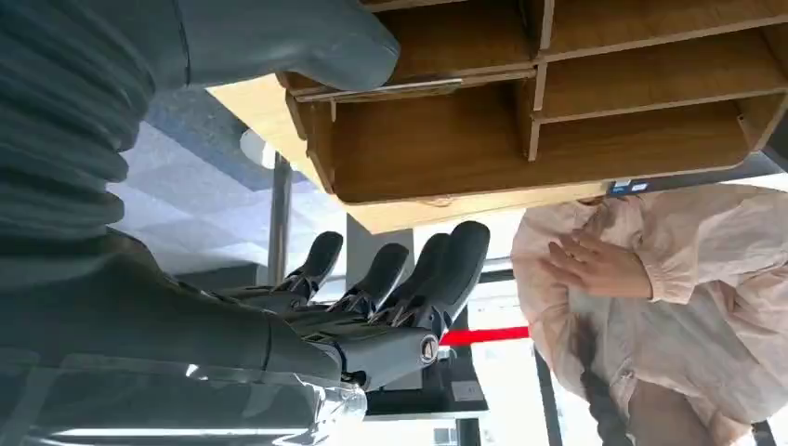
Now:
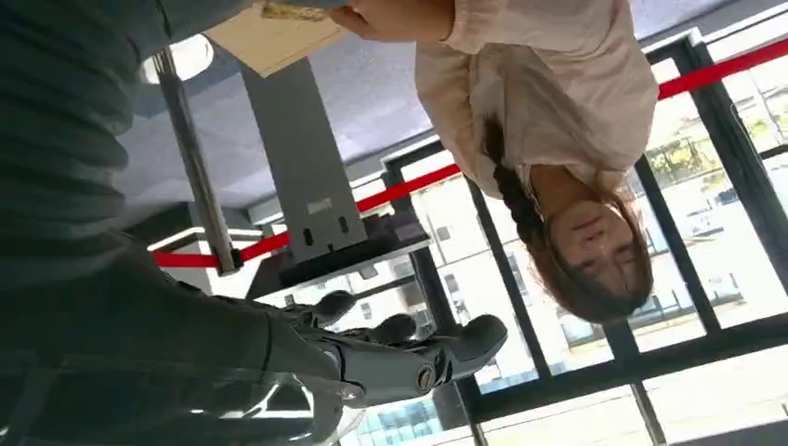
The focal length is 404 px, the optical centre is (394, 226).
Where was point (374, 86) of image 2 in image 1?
hidden
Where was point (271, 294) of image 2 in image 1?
hidden
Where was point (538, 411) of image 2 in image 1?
out of view
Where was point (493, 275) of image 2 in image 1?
[538, 430]
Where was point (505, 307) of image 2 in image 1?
out of view
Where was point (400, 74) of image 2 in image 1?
hidden
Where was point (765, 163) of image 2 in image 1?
out of view
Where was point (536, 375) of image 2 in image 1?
out of view
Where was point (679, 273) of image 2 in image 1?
out of view
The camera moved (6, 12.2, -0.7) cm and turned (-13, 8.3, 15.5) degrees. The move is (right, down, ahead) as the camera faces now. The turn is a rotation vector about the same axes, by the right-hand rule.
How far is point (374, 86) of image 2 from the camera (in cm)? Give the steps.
Same point in image 1: hidden, so can't triangulate
Estimated depth ~ 232.3 cm
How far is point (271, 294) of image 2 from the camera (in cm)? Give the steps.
Same point in image 1: hidden, so can't triangulate
Estimated depth ~ 102.8 cm
